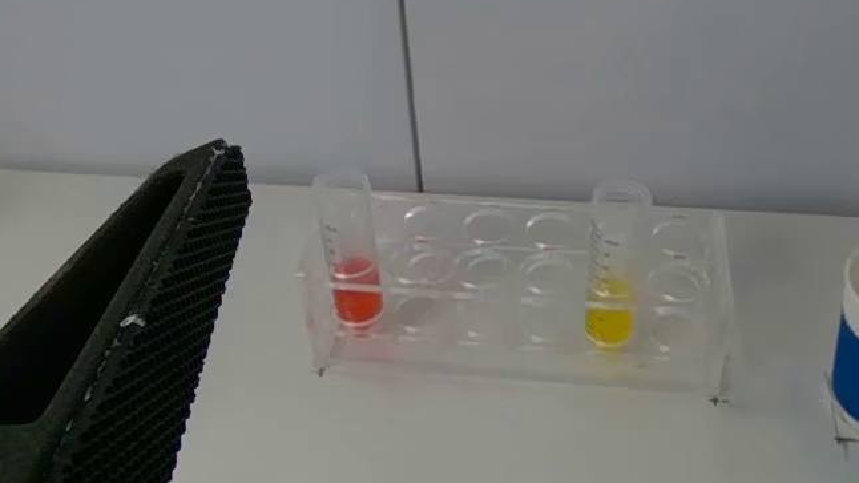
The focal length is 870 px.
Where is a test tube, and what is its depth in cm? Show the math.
Pixel: (621, 202)
Edges: (613, 350), (622, 180)
Apparent size = √((622 − 613)² + (350 − 180)²) = 170 px
Real size ≈ 9.5 cm
Distance from the camera = focal length × real size ÷ apparent size = 870 × 9.5 ÷ 170 = 48.6 cm
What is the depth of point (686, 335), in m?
0.512
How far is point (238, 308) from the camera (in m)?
0.555
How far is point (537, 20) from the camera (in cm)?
56.9
